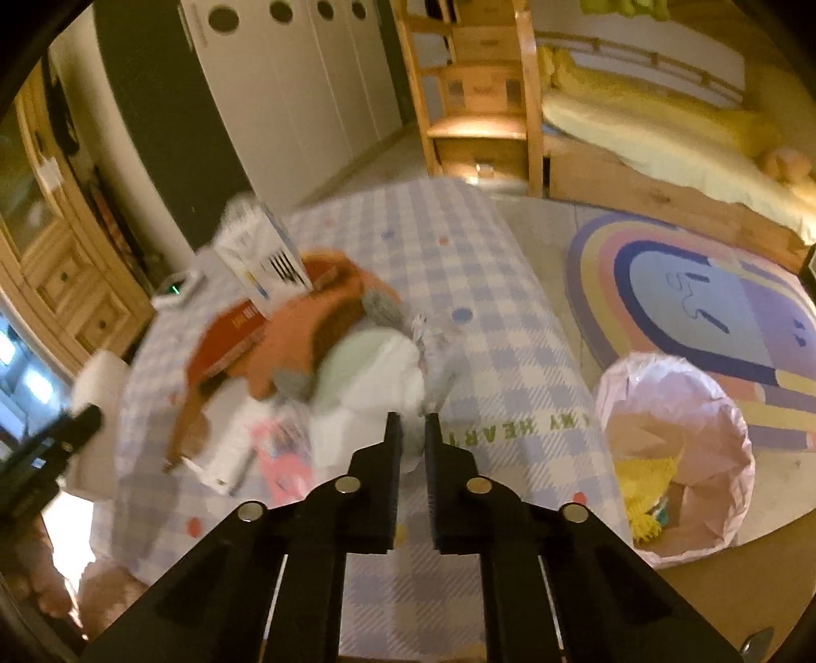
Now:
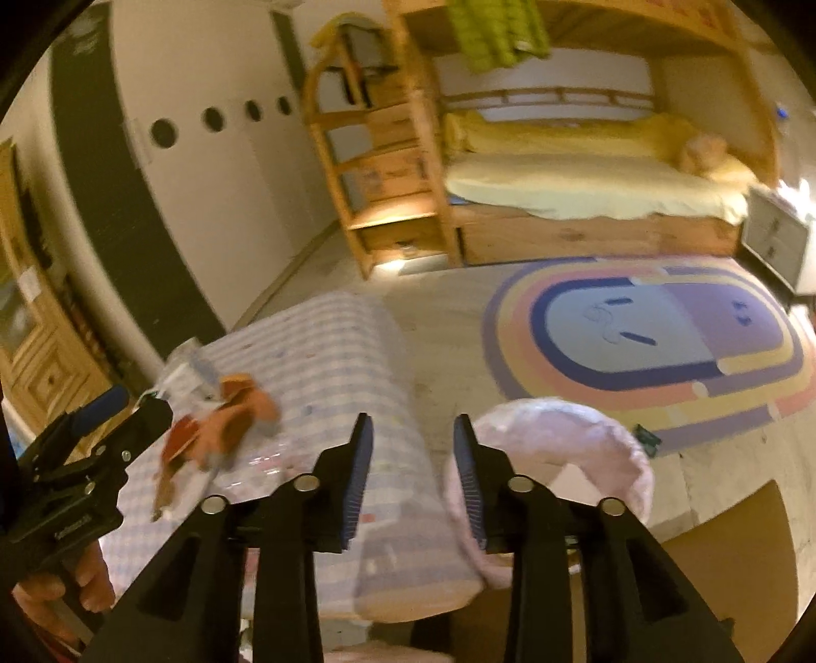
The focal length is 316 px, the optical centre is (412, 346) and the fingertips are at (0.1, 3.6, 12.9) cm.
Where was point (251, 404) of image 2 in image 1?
[360, 292]
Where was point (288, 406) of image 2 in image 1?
[417, 305]
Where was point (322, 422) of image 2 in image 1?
[484, 337]
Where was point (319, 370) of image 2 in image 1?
[460, 262]
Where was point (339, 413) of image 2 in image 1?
[510, 328]
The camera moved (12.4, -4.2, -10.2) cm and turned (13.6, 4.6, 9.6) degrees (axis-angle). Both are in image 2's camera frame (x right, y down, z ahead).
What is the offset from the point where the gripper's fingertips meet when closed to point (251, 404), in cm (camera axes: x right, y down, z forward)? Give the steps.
Match in image 1: (360, 292)
Lens distortion: too large to triangulate
Depth by eye ≈ 31.0 cm
Right of the camera ≈ -17.6 cm
Down from the camera ≈ 6.3 cm
From the fingertips = (right, down, depth) - fingertips = (-17.6, 6.3, 31.0) - (0.1, 3.6, 12.9) = (-17.7, 2.7, 18.1) cm
Would the fingertips close on that exact spot? no
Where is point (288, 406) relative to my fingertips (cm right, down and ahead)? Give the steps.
Match in image 1: (417, 305)
Lens distortion: too large to triangulate
Depth by eye ≈ 33.2 cm
Right of the camera ≈ -14.0 cm
Down from the camera ≈ 6.8 cm
From the fingertips = (right, down, depth) - fingertips = (-14.0, 6.8, 33.2) - (0.1, 3.6, 12.9) = (-14.1, 3.2, 20.3) cm
Would the fingertips close on that exact spot? no
